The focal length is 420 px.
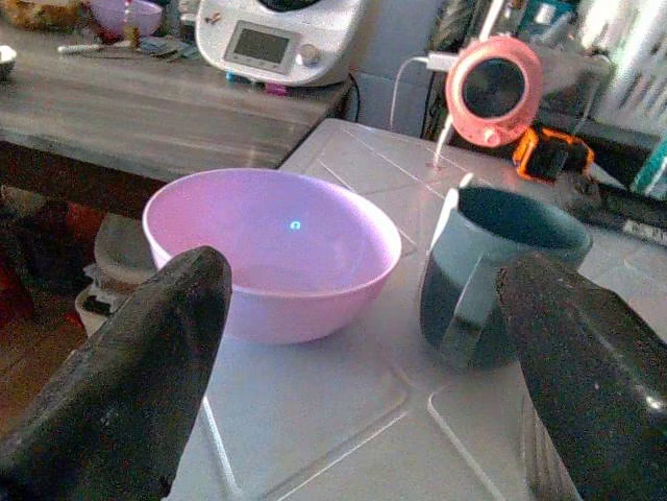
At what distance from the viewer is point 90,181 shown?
1.450ft

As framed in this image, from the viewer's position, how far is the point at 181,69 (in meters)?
0.741

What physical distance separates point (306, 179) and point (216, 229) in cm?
7.1

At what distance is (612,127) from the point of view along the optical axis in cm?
63.9

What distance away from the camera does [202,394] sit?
84 mm

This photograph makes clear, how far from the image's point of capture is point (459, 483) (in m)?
0.183

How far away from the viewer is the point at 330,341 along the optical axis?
242 millimetres

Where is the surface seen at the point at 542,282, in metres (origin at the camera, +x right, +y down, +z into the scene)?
(0.042, 0.007, 0.084)

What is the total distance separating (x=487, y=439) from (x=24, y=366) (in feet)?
3.656

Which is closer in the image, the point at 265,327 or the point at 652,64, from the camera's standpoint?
the point at 265,327

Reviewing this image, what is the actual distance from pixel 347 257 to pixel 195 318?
0.203 m

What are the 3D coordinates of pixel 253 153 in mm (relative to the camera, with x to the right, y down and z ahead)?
(-87, -102, 472)

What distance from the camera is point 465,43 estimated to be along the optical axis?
745mm

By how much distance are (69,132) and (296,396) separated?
39.1cm

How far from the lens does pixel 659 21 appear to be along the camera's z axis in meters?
0.566

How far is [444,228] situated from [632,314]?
6.04 inches

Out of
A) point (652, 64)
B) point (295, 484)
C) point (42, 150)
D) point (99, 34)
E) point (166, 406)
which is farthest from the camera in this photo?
point (99, 34)

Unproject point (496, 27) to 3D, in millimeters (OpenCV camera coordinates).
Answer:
(268, -353, 681)

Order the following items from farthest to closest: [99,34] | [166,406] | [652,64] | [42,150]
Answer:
[99,34]
[652,64]
[42,150]
[166,406]

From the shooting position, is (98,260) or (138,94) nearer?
(138,94)

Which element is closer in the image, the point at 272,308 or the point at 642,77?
the point at 272,308

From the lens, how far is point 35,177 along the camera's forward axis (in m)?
0.463

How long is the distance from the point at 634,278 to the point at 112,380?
0.461 meters
